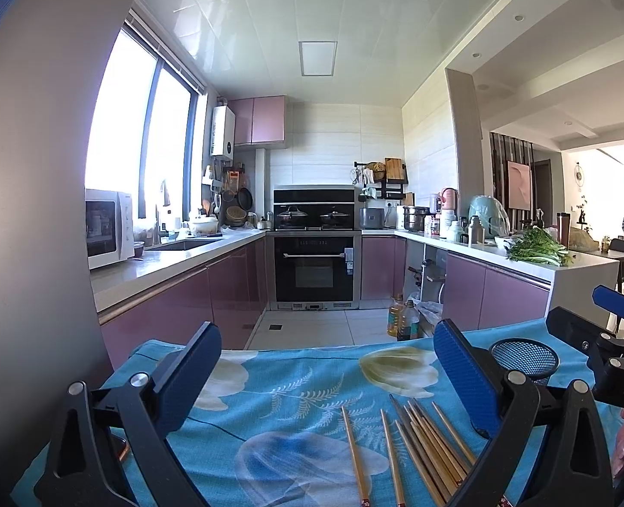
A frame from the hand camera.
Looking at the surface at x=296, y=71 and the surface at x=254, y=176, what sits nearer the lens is the surface at x=296, y=71.
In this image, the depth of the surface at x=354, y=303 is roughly 2.6 m.
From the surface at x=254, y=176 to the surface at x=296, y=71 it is 1.3 m.
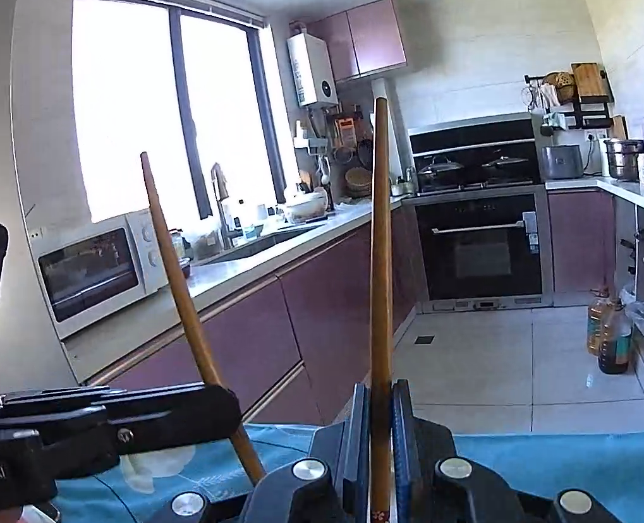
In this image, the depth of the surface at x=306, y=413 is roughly 1.3 m.
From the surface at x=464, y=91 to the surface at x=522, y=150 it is 0.6 m.
